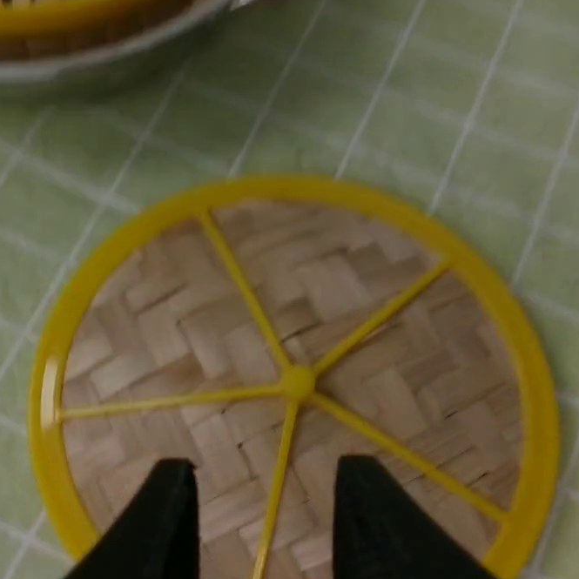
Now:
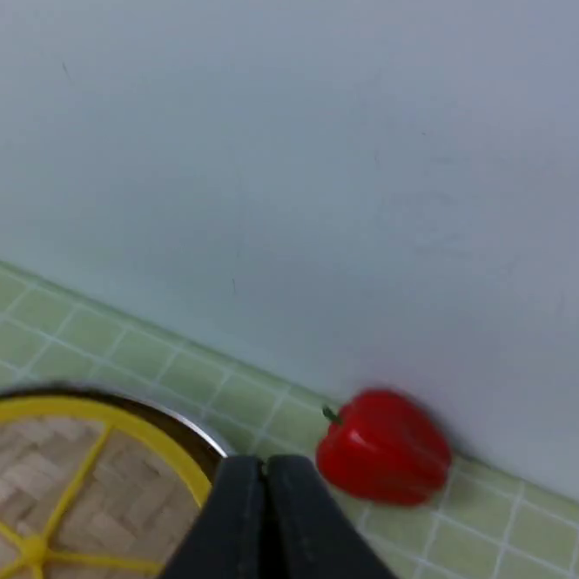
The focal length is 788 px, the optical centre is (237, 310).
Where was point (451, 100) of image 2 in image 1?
out of view
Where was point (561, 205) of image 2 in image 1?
out of view
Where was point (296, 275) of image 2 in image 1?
out of view
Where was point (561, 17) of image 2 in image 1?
out of view
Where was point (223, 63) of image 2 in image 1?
out of view
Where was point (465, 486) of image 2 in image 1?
out of view
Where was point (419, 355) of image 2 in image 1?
out of view
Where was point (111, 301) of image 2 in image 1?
out of view
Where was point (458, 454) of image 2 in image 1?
out of view
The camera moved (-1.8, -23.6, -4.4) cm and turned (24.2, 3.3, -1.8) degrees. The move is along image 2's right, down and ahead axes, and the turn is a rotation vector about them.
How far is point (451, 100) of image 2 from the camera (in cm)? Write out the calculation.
In image 1: out of view, so can't triangulate
Depth by eye: about 38.4 cm
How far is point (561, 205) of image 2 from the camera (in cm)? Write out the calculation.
In image 1: out of view, so can't triangulate
Depth by eye: about 39.9 cm
